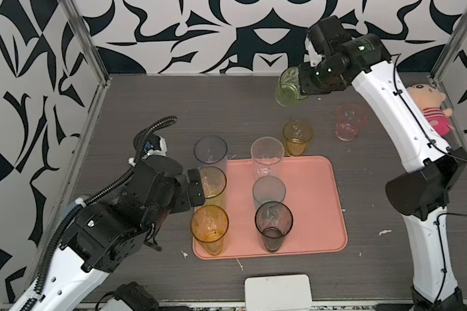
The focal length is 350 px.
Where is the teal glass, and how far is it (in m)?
(267, 187), 0.847 m
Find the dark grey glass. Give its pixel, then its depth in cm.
(273, 221), 85.3 cm
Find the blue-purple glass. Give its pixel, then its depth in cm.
(210, 150), 88.0 cm
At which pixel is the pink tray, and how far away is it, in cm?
(312, 188), 100.2 cm
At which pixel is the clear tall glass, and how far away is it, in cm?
(267, 153), 92.0 cm
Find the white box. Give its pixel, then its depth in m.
(281, 294), 0.752 m
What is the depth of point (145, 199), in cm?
49.8
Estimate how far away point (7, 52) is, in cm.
81.0
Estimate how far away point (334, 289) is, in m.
0.809
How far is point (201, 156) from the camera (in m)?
0.885
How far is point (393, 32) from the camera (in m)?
1.165
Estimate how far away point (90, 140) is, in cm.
110.5
